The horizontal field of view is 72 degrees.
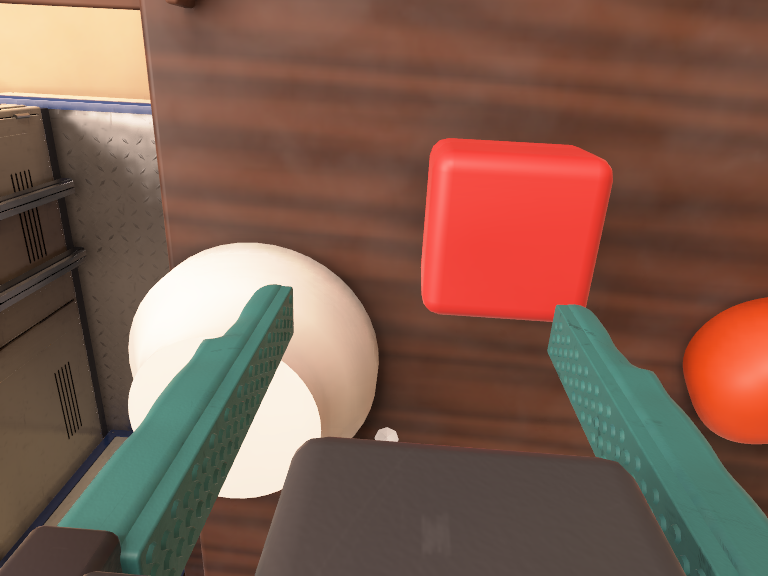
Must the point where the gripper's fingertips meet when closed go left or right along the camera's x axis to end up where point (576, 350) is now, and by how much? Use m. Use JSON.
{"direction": "right", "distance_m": 0.039}

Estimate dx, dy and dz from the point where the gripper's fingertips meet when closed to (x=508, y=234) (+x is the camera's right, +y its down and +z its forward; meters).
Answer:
(0.037, -0.031, 0.041)

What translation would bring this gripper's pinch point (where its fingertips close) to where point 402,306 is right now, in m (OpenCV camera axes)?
(-0.001, 0.001, 0.151)

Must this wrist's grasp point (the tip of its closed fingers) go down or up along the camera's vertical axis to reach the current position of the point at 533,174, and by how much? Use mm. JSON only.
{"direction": "up", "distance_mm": 52}

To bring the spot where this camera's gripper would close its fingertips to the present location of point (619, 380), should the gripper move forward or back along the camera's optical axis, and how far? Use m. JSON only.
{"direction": "back", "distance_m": 0.046}

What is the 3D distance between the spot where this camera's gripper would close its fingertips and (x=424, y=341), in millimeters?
162

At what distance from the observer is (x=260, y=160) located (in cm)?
29.1

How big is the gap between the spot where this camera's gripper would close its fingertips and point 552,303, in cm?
7.7

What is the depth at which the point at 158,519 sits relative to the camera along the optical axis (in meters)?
0.080

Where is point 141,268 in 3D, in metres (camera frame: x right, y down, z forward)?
(-0.506, -0.041, 1.108)

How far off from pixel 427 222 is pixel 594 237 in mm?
66

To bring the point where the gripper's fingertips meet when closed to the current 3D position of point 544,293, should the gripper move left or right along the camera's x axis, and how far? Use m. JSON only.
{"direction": "right", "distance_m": 0.054}

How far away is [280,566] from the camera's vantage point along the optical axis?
3.7 cm

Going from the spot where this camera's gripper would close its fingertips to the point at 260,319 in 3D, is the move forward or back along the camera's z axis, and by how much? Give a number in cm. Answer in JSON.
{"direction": "back", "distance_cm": 2.5}

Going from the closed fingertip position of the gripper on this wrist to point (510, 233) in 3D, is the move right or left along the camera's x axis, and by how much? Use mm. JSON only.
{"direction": "right", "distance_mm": 38}

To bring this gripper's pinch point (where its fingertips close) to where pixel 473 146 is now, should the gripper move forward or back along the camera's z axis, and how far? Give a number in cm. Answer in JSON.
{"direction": "forward", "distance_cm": 4.6}

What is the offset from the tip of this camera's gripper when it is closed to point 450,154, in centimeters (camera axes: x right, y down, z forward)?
(1.4, -6.1, 3.4)

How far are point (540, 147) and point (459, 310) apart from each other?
0.076 meters

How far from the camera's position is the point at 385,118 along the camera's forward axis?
0.279 m

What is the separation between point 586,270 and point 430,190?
2.78 inches
